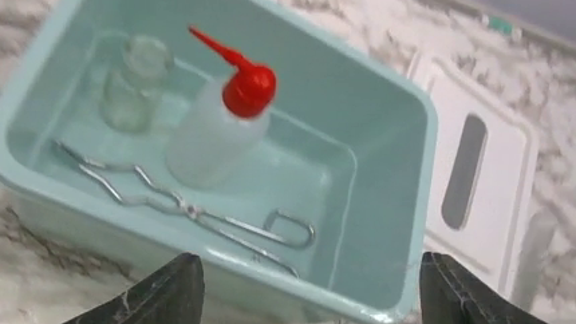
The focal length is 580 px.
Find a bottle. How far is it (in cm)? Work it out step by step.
Pixel: (225, 125)
Endpoints: (191, 107), (269, 122)
Size in the image = √((269 − 191)² + (122 − 107)²) = 79 px
Physical size ≈ 5.9 cm
Distance from the camera = focal length × physical size / size in the image = 580 × 5.9 / 79 = 43.3 cm
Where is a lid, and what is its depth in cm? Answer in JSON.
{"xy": [248, 91], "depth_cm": 40.7}
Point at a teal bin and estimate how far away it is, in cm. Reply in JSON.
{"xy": [335, 169], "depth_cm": 58.0}
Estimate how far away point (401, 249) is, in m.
0.435
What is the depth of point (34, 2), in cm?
49.9
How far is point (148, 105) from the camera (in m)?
0.472
